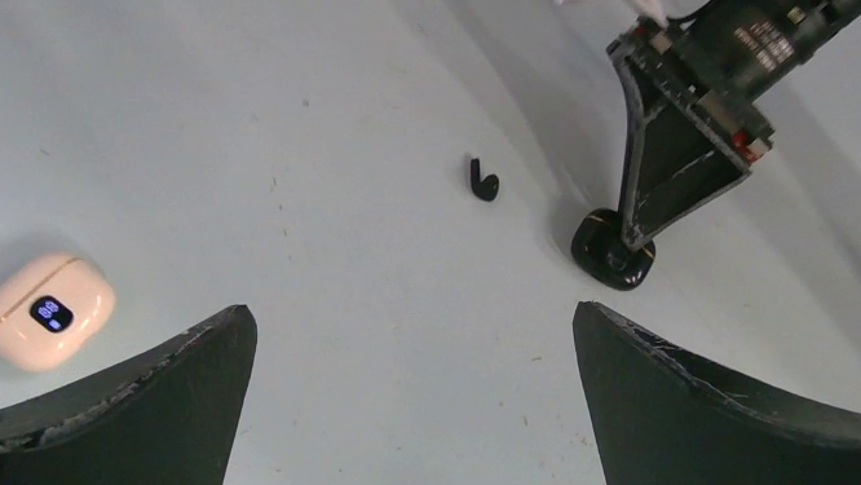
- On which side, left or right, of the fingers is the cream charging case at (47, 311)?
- Left.
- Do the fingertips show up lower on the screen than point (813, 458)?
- No.
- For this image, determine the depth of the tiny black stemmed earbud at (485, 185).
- 35.3 cm.
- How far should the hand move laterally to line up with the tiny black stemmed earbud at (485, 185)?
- Right: 4.4 cm.
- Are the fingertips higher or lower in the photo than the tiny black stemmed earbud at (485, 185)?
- Lower.
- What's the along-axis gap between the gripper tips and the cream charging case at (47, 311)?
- 6.0 cm.
